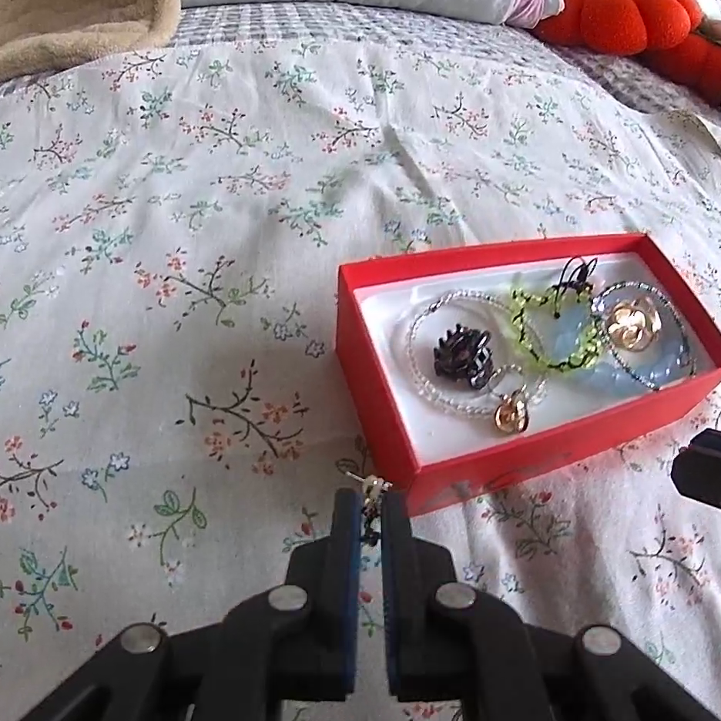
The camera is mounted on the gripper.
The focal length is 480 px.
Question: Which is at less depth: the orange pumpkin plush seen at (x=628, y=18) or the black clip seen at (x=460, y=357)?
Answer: the black clip

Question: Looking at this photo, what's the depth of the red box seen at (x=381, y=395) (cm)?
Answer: about 16.5 cm

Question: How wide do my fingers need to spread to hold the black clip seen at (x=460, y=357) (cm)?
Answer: about 2.5 cm

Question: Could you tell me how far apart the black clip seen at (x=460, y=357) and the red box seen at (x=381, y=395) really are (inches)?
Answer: about 1.5 in

